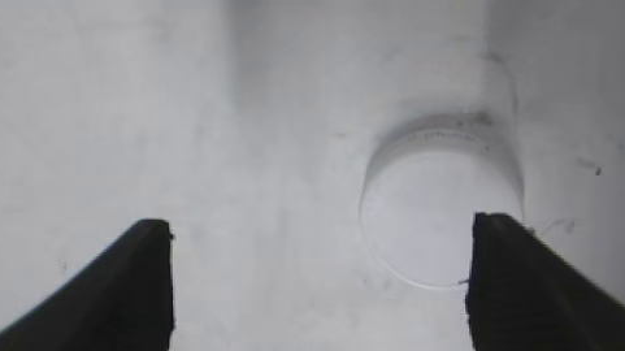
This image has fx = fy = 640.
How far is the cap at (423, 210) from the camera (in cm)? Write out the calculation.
Actual span ~ 4.5 cm
Edges: (378, 262), (499, 127)
Span in the image = sqrt((499 - 378)**2 + (262 - 127)**2) = 181 px
Depth = focal length * actual span / span in the image = 640 * 4.5 / 181 = 15.9 cm
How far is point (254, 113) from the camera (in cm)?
16.1
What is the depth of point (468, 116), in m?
0.151
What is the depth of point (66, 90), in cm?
16.8
